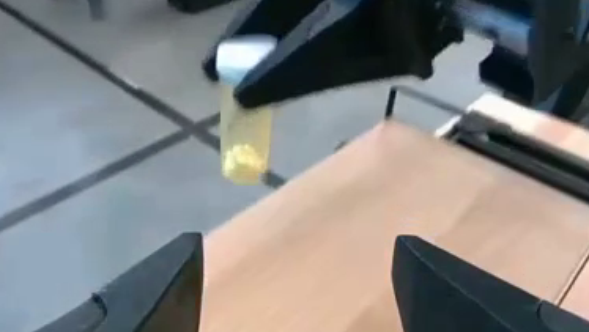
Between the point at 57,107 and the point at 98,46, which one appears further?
the point at 98,46

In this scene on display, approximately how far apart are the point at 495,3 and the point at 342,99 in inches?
92.63

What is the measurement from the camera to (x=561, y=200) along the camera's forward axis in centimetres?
41.1

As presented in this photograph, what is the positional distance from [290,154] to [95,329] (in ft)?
6.83

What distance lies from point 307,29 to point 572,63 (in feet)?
0.34

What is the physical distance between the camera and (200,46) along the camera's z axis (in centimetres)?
293.1

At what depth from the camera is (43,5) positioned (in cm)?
330.1

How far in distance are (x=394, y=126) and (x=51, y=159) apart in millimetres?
1875

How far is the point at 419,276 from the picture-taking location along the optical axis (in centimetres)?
9.3

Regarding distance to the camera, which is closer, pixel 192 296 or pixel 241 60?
pixel 192 296

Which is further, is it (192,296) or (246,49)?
(246,49)

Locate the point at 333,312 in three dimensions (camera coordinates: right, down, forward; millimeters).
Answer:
(23, 89, 310)

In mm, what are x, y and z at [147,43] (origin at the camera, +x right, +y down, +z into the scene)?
(-856, -712, 2911)

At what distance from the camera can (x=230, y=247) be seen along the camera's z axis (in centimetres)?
34.7

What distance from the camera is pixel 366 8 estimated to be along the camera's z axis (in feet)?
0.67

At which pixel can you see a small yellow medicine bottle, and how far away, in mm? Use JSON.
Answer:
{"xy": [246, 140], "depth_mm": 224}

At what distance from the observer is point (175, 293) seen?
8.0cm

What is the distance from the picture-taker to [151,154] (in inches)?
81.60
